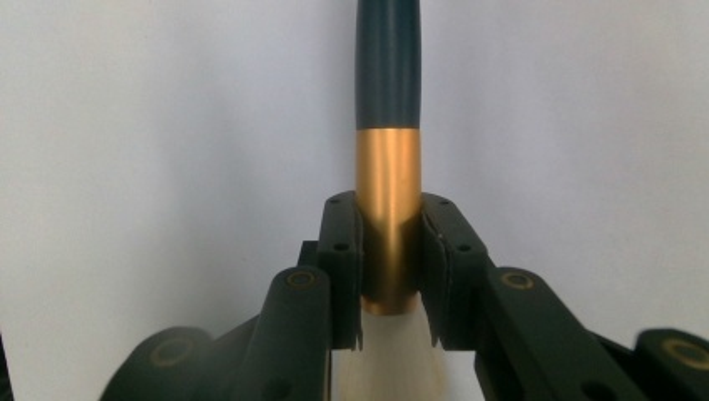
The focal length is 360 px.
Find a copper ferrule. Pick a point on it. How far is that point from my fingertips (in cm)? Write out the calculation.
Where the fingertips would meet: pixel (382, 221), depth ≈ 11.2 cm
Copper ferrule: pixel (387, 146), depth ≈ 7.5 cm
Forward = object depth − fingertip depth = 7.5 − 11.2 = -3.7 cm
Right of the fingertips ≈ -0.2 cm
Down from the fingertips ≈ -1.8 cm
Total distance = √(forward² + right² + down²) = √((-3.7)² + (-0.2)² + (-1.8)²) = 4.1 cm
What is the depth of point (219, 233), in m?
0.141
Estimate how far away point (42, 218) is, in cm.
14.4
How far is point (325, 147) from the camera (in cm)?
14.0
